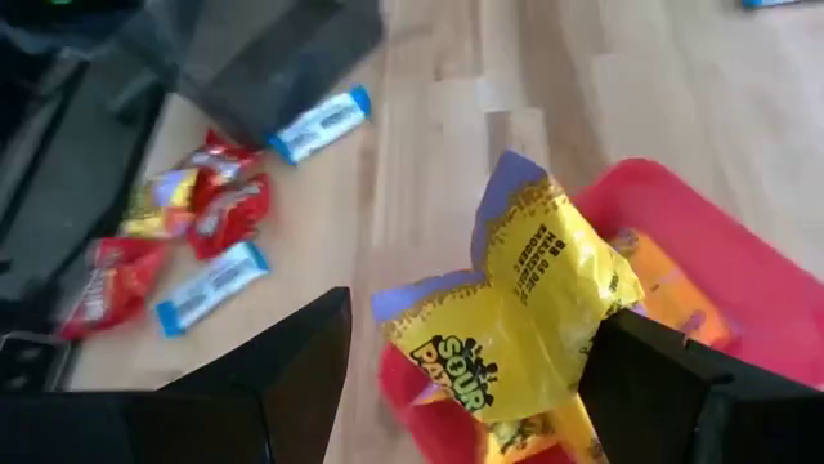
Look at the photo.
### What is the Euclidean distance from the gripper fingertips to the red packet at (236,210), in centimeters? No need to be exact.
roughly 26 centimeters

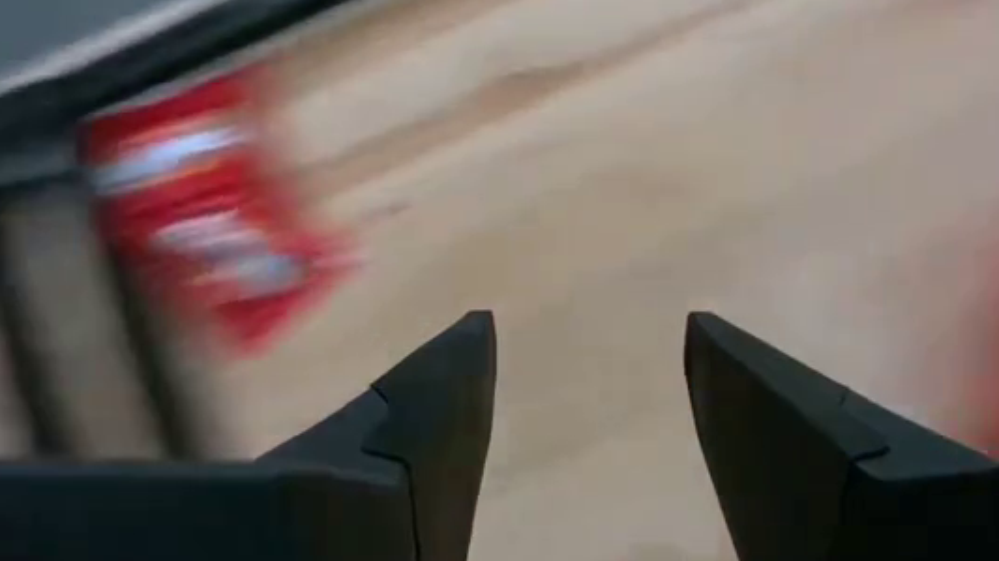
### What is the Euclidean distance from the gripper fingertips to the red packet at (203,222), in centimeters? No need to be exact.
roughly 25 centimeters

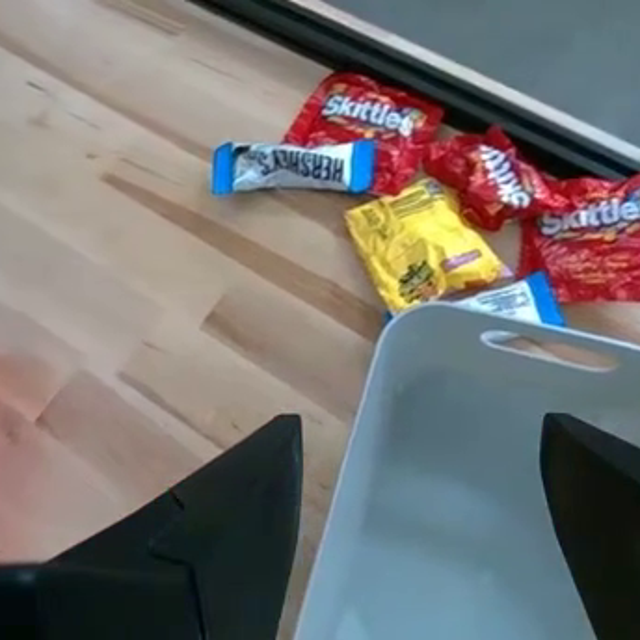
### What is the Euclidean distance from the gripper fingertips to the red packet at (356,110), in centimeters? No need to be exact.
roughly 29 centimeters

